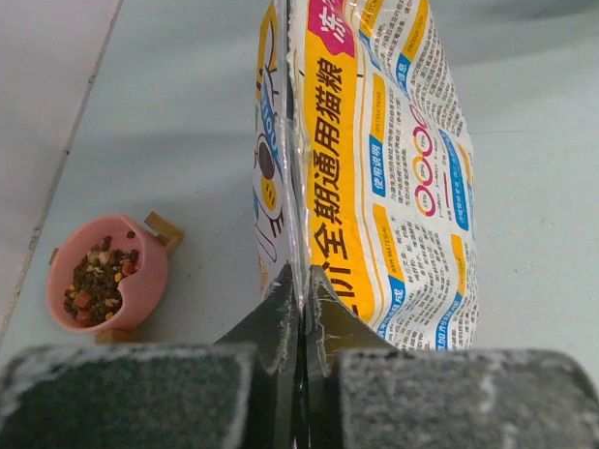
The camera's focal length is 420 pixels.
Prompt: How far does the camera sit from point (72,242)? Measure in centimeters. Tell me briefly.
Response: Point (72,242) is at a depth of 47.2 centimeters.

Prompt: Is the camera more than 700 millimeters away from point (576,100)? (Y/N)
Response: N

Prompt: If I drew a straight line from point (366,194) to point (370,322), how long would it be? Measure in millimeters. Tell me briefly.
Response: Taking depth into account, point (366,194) and point (370,322) are 62 millimeters apart.

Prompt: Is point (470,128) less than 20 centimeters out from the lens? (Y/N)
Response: N

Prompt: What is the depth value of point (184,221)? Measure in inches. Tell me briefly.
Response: The z-distance from the camera to point (184,221) is 19.6 inches.

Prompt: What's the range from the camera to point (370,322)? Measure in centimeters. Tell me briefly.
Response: From the viewpoint of this photo, point (370,322) is 17.0 centimeters away.

